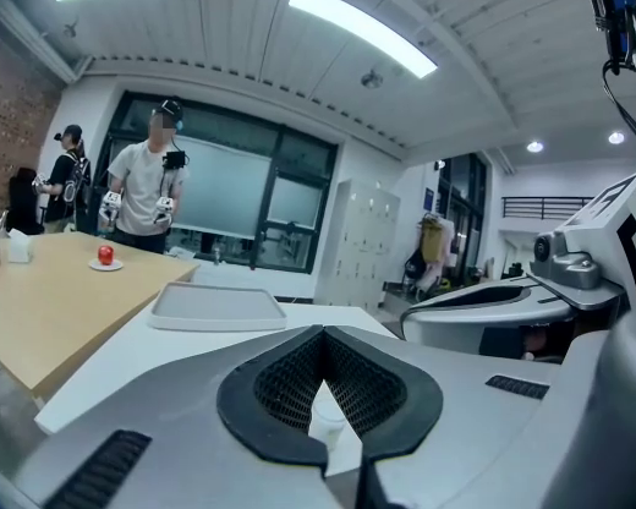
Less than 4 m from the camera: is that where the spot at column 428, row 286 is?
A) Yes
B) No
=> A)
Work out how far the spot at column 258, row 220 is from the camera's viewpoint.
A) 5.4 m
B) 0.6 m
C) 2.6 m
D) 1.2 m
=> C)
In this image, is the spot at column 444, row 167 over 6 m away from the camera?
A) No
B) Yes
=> A)
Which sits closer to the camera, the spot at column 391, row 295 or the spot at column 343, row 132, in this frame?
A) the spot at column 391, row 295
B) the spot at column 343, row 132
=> B)
